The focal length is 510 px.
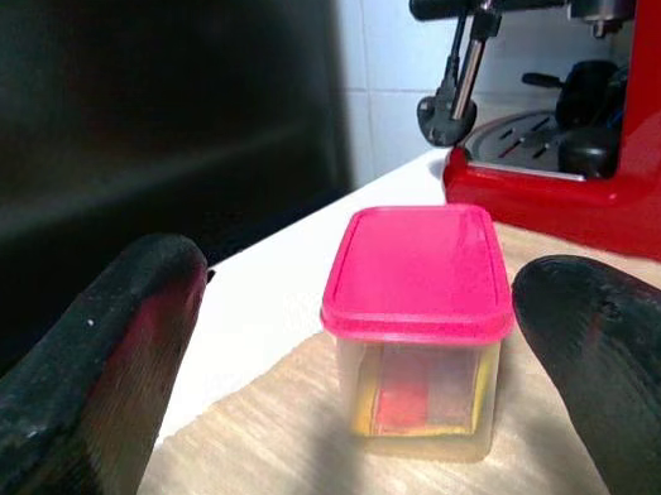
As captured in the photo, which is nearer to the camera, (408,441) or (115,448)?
(115,448)

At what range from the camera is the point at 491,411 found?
182mm

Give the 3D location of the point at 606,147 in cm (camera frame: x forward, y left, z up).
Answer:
(30.7, -16.6, 6.1)

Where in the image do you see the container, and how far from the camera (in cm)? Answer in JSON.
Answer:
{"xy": [421, 328], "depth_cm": 15.9}

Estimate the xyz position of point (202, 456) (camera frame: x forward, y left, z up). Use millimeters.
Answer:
(200, 50, -81)

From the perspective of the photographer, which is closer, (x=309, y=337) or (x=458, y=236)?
(x=458, y=236)

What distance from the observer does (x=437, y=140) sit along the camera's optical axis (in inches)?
15.92

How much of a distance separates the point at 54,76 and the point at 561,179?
368 millimetres

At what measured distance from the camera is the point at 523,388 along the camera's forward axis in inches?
8.38

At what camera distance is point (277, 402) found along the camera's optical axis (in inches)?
8.81

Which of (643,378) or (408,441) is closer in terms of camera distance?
(643,378)

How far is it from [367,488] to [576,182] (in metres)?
0.226

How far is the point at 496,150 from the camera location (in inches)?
15.18

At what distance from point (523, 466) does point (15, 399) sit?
0.560 feet

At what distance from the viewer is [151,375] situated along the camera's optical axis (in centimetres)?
7.5

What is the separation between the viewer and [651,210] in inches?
11.09

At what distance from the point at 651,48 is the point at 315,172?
0.407 metres

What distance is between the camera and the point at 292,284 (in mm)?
320
